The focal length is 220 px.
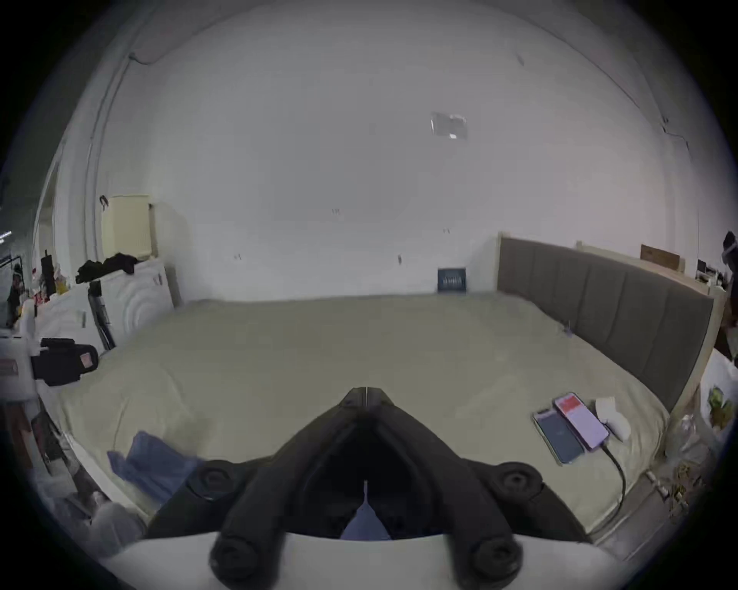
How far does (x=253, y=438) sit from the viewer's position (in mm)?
332

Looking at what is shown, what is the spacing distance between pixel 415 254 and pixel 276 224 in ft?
2.64

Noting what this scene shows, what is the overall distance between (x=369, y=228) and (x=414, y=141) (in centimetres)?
57.5

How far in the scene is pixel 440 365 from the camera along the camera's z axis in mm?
549

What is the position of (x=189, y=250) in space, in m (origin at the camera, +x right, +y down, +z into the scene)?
(-1.243, -0.314, 1.160)

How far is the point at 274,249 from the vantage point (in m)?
1.18

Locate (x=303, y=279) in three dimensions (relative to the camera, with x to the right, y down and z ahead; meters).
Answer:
(-0.380, -0.093, 1.227)

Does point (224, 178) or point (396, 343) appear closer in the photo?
point (396, 343)

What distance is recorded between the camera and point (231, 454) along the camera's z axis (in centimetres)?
28.4

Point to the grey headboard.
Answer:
[599, 303]

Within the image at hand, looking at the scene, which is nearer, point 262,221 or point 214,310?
point 214,310

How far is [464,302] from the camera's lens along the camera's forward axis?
980 millimetres

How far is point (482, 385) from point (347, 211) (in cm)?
102.2

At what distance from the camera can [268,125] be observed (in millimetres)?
944

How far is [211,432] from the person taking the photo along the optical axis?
1.048ft

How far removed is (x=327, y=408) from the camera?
0.43 m

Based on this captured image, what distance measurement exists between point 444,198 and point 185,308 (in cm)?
170.5

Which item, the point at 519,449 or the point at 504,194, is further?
the point at 504,194
